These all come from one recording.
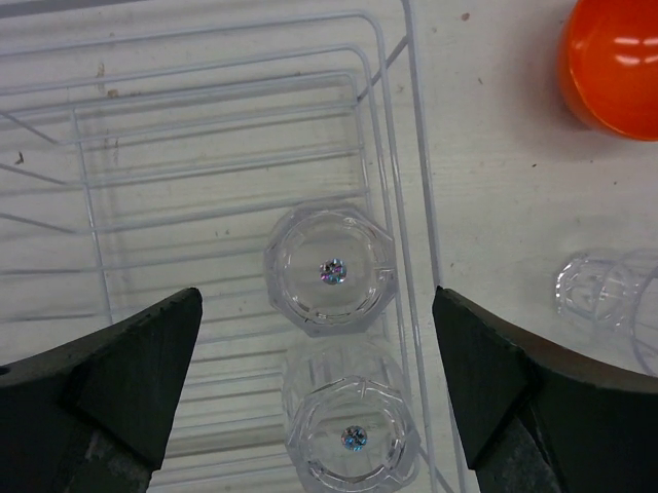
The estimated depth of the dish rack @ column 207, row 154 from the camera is 29.3 centimetres.
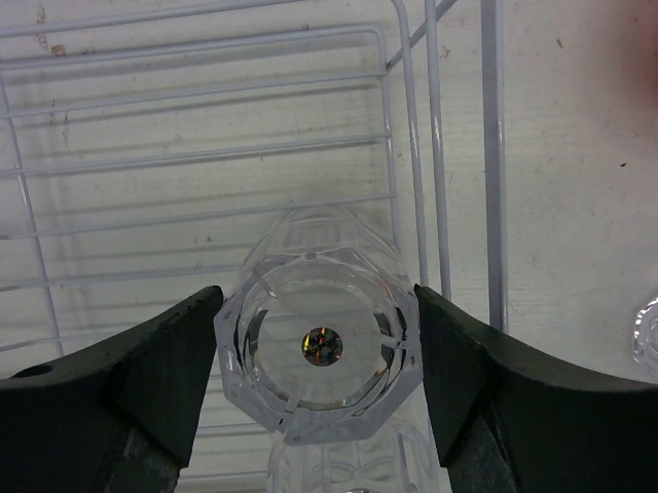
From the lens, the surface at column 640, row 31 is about 20.6 centimetres away.
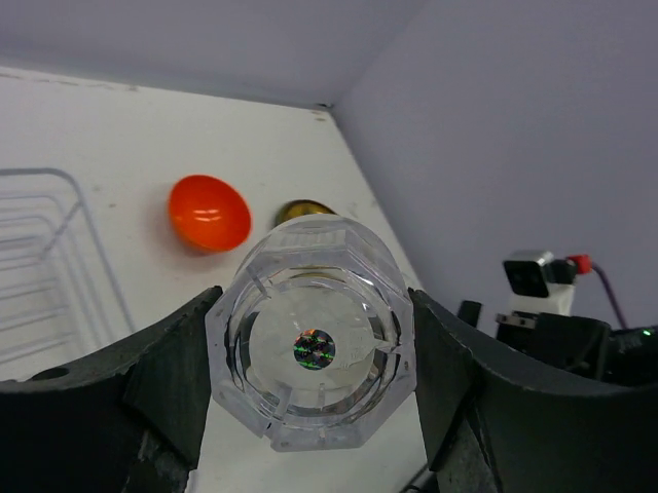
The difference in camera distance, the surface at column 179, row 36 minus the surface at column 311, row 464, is 10.3 centimetres.
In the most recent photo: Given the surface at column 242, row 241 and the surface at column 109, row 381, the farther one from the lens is the surface at column 242, row 241.
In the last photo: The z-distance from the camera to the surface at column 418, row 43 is 80.8 centimetres.
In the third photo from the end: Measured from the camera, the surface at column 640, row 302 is 30.9 centimetres away.
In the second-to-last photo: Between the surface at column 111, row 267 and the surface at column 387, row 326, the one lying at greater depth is the surface at column 111, row 267.
